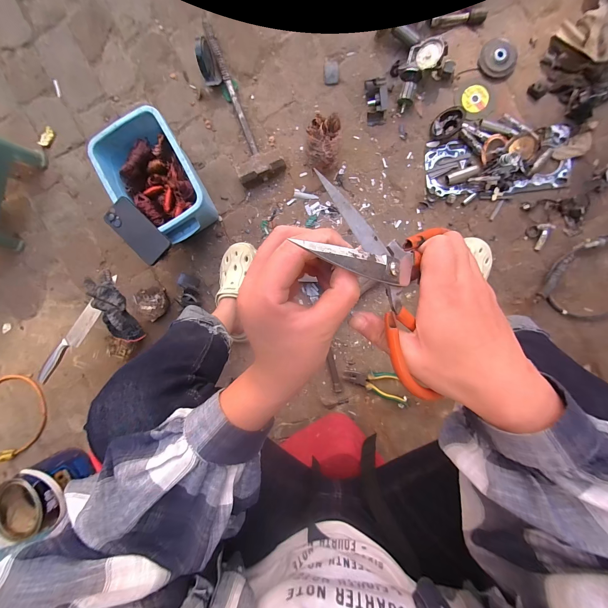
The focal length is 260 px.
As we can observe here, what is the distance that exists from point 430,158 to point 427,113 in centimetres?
11.1

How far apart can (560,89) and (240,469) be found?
1.00 meters

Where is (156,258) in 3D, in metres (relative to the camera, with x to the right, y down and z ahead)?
(-0.334, -0.103, 0.596)

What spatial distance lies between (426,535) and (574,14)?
1.08 meters

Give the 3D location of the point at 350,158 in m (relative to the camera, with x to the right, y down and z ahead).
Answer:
(0.124, -0.384, 0.692)

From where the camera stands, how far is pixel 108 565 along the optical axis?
193 mm

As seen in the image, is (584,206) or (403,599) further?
(584,206)

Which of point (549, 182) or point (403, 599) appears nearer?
point (403, 599)

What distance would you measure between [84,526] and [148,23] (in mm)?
1078

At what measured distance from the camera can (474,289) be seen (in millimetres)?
198

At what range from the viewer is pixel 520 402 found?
0.18 m

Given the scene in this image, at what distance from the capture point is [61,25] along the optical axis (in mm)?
726

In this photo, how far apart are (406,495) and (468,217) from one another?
639 millimetres

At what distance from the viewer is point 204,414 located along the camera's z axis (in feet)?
0.73

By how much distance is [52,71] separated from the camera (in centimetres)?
72.7

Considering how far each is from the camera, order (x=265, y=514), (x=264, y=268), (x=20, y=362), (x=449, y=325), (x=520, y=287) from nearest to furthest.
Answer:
1. (x=264, y=268)
2. (x=449, y=325)
3. (x=265, y=514)
4. (x=520, y=287)
5. (x=20, y=362)

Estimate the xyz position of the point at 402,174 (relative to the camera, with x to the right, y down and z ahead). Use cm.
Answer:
(25.7, -33.7, 68.2)

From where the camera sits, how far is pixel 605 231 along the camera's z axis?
0.63 metres

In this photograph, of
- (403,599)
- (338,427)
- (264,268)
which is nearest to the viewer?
(264,268)

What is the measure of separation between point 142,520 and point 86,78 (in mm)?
1053

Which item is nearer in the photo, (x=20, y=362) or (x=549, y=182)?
(x=549, y=182)

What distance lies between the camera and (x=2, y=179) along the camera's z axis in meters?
0.69

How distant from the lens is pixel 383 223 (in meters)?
0.69
